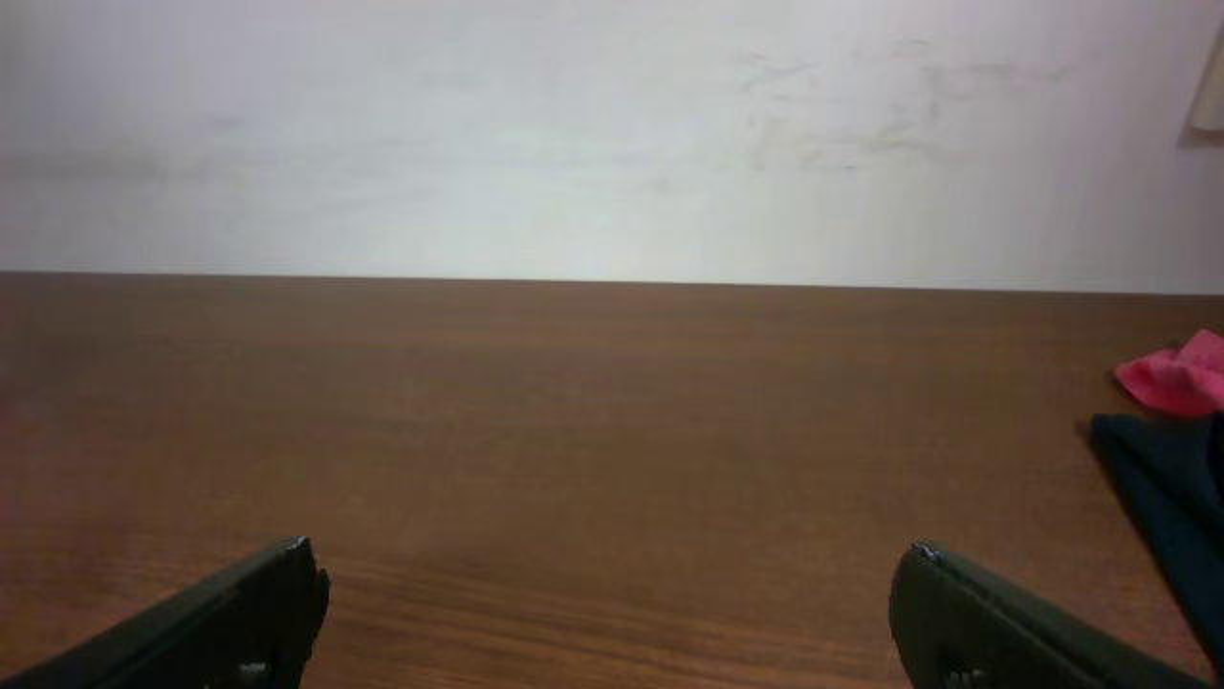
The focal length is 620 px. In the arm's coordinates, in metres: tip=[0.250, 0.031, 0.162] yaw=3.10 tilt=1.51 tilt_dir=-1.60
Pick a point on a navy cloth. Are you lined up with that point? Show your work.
Navy cloth: at (1161, 456)
Where the gripper would land if lowered vertically: below the image
Offset right in the image ≈ 0.296 m
Offset up in the image ≈ 0.206 m
Image right, in the arm's axes = (cos(yaw), sin(yaw)) = (cos(3.10), sin(3.10)) = (-0.999, 0.042)
Image up, in the arm's axes = (-sin(yaw), cos(yaw)) = (-0.042, -0.999)
Move = offset right × image right + offset up × image up = 0.296 × (-0.999, 0.042) + 0.206 × (-0.042, -0.999) = (-0.304, -0.193) m
Target = tip + move = (0.250, 0.031) + (-0.304, -0.193) = (-0.054, -0.162) m
Length of the move = √((-0.304)² + (-0.193)²) = 0.360 m
Lined up (within 0.02 m)? 0.360 ≥ 0.02, so no
